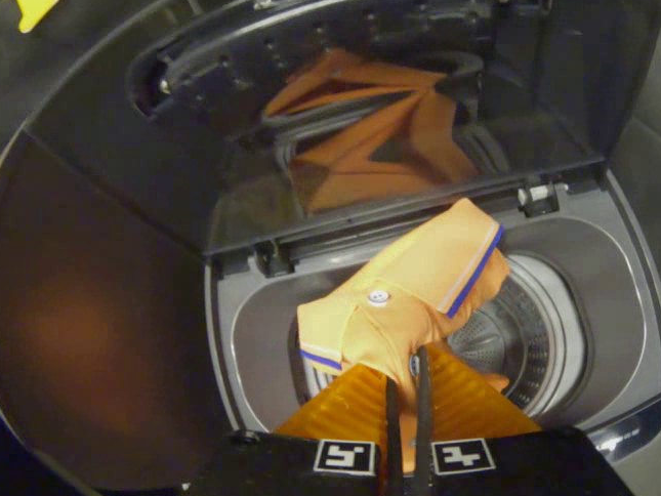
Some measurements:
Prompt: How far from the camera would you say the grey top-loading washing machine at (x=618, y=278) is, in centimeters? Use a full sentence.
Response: The grey top-loading washing machine at (x=618, y=278) has a depth from the camera of 18.3 centimeters.

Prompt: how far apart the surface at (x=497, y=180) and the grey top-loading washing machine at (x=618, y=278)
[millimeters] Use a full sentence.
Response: The 3D distance between the surface at (x=497, y=180) and the grey top-loading washing machine at (x=618, y=278) comes to 136 millimeters.

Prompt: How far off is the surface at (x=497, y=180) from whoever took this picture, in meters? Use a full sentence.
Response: Along the camera's viewing axis, the surface at (x=497, y=180) is 0.212 meters out.

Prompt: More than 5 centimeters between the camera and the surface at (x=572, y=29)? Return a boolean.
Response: True

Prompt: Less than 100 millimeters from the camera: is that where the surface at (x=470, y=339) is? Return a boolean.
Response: False

